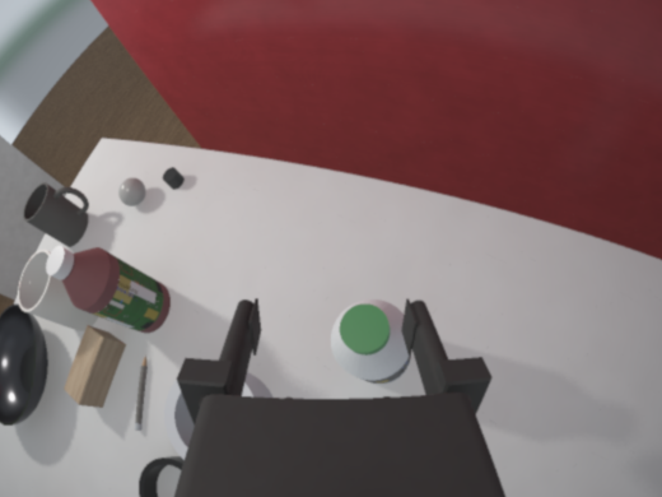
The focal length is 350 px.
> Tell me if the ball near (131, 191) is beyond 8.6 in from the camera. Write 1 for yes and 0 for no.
1
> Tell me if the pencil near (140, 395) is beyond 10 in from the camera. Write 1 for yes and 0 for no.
1
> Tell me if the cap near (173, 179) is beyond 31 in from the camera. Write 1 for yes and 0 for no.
0
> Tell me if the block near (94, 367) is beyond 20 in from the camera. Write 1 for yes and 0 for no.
0
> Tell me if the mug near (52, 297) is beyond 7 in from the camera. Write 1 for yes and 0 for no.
1
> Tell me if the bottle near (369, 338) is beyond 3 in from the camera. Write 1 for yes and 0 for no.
1
